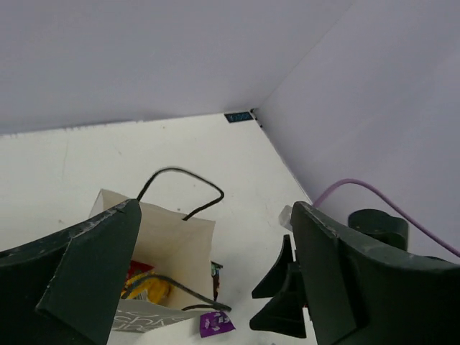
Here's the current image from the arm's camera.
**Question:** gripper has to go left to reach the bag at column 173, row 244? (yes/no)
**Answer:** Yes

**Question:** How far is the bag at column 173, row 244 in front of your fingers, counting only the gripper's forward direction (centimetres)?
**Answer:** 8 cm

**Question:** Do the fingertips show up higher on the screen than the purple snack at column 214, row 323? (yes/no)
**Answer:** Yes

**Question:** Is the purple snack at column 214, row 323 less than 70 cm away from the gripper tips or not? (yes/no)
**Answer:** Yes

